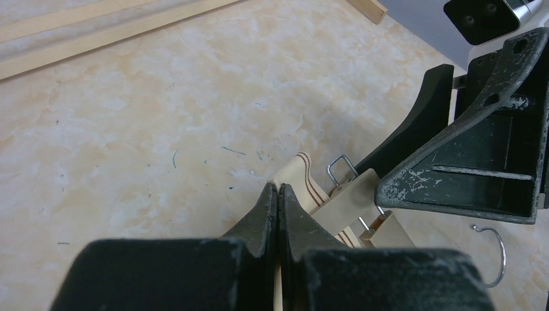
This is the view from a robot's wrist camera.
- Measure how far the spot at pixel (236, 188) and the cream waistband at pixel (304, 169) are from each other. I need it in cm. No need to be exact.
= 10
- Measure how far the spot at pixel (317, 28) and the spot at pixel (481, 124) are from each other. I need it in cm. No need to be exact.
= 30
- Measure how far the spot at pixel (24, 186) and the spot at pixel (185, 69) are from each other. I need it in cm. No need to be exact.
= 18
